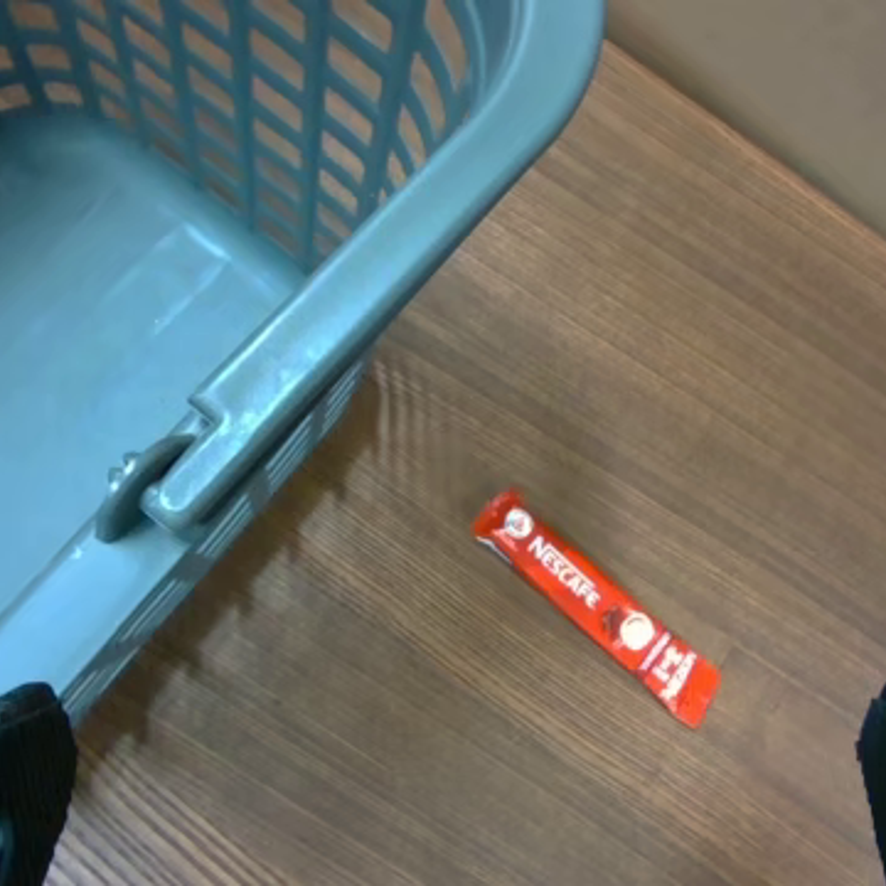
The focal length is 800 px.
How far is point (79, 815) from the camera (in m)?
0.369
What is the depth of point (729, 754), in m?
0.420
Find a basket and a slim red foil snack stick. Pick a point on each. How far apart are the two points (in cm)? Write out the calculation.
Basket: at (72, 220), depth ≈ 41.6 cm
Slim red foil snack stick: at (680, 678), depth ≈ 42.0 cm
Difference in the image plane ≈ 39.9 cm
Depth difference = 42.0 − 41.6 = 0.4 cm
Total distance = √(difference in the image plane² + depth difference²) = √(39.9² + 0.4²) = 39.9 cm
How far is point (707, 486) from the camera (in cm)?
45.7
